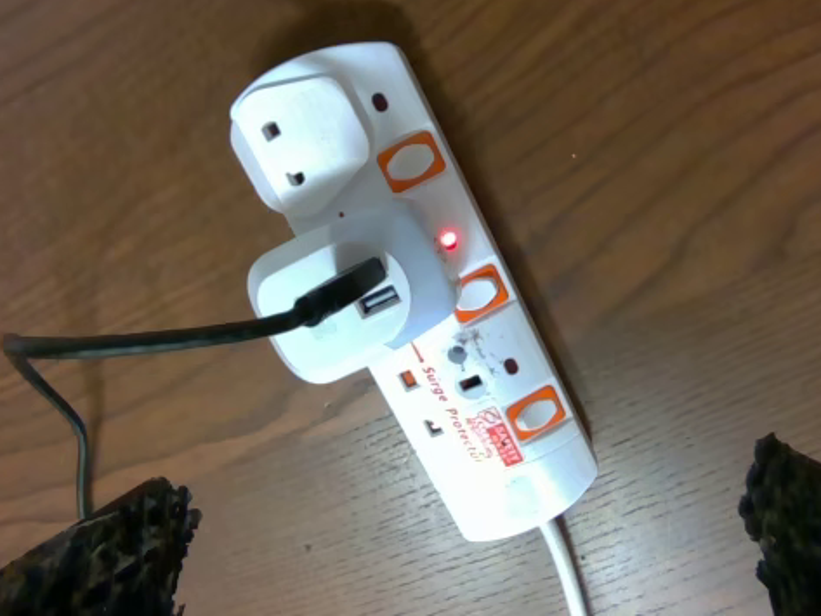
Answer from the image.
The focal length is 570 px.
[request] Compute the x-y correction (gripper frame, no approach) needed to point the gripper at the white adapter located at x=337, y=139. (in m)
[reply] It's 0.038 m to the left and 0.041 m up.
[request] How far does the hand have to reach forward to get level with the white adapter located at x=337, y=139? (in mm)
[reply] The white adapter located at x=337, y=139: 131 mm.
